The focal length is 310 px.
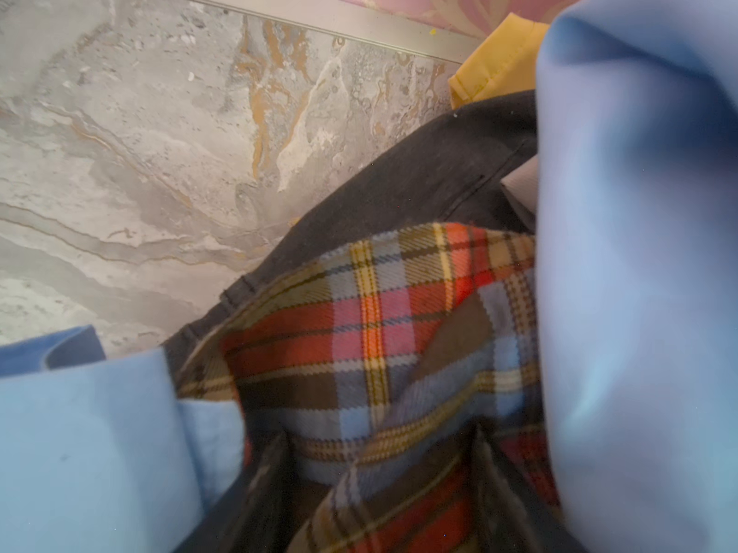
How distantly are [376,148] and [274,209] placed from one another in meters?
0.06

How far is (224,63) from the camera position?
14.6 centimetres

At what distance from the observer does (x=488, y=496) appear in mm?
76

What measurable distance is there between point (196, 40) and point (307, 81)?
2.04 inches

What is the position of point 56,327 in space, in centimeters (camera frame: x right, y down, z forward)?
(-12.0, 1.8, 12.4)

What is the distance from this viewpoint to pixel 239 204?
0.14 m

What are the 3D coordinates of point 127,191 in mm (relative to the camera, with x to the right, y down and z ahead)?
(-102, -34, 133)

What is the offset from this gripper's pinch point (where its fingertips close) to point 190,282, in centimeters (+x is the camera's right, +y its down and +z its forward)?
(-7.9, -4.6, 4.1)

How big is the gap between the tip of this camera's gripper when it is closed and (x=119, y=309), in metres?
0.11

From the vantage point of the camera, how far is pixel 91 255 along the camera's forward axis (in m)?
0.13

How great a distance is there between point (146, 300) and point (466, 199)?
0.455ft

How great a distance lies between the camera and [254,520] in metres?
0.07

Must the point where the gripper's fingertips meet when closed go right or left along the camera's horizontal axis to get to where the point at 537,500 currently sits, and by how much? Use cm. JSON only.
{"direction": "right", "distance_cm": 3.5}

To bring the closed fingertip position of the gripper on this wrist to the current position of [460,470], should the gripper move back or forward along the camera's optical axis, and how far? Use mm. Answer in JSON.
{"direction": "back", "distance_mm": 18}

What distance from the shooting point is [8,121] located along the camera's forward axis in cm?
12.4

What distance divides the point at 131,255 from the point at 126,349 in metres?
0.04

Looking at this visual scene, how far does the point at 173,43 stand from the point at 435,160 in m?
0.13

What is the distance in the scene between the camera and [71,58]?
0.13 meters

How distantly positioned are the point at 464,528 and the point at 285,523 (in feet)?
0.15

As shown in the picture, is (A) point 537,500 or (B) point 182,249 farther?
(B) point 182,249

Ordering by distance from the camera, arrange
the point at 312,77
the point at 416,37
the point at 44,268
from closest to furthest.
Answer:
1. the point at 44,268
2. the point at 312,77
3. the point at 416,37

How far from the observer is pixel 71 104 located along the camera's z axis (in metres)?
0.13

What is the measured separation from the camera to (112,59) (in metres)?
0.13

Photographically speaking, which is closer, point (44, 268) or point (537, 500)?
point (537, 500)

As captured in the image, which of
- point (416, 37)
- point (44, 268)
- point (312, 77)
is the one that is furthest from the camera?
point (416, 37)

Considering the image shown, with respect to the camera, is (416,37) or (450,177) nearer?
(450,177)

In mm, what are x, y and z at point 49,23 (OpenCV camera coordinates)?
(-132, -98, 129)
